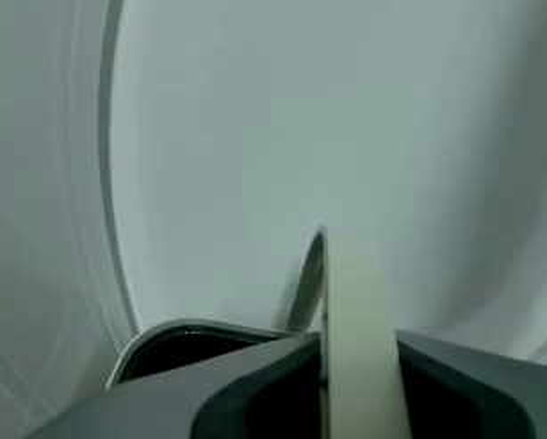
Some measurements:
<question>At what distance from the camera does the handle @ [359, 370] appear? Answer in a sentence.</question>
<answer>The camera is 79 millimeters from the handle @ [359, 370].</answer>
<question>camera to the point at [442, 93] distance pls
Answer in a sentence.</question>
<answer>Its depth is about 122 millimeters.</answer>
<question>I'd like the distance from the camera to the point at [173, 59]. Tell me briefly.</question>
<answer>Depth: 129 millimeters.</answer>
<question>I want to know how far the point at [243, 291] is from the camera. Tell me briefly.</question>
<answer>209 millimeters or so.</answer>
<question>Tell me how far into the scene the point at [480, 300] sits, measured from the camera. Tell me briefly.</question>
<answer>Depth: 211 millimeters.</answer>
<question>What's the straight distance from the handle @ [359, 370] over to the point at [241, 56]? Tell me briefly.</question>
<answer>About 147 millimeters.</answer>
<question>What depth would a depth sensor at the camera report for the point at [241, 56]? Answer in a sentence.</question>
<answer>The camera is 126 millimeters from the point at [241, 56].</answer>
